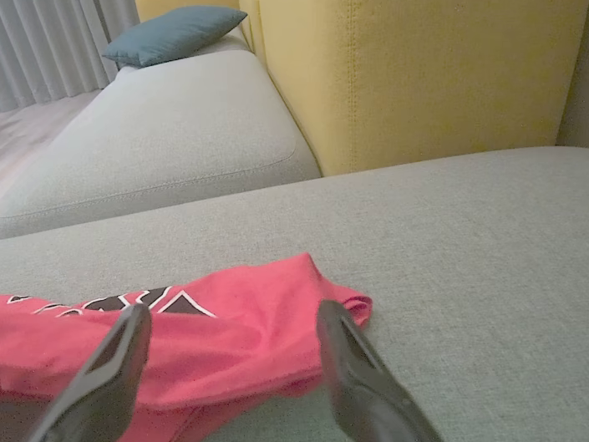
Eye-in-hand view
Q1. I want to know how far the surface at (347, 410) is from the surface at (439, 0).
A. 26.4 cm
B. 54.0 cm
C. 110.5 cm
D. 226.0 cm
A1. B

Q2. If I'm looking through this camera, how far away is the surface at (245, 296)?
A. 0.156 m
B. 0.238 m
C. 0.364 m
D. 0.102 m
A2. B

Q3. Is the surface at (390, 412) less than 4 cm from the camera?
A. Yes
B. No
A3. B

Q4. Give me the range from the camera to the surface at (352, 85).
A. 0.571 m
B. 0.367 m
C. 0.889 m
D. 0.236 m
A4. A

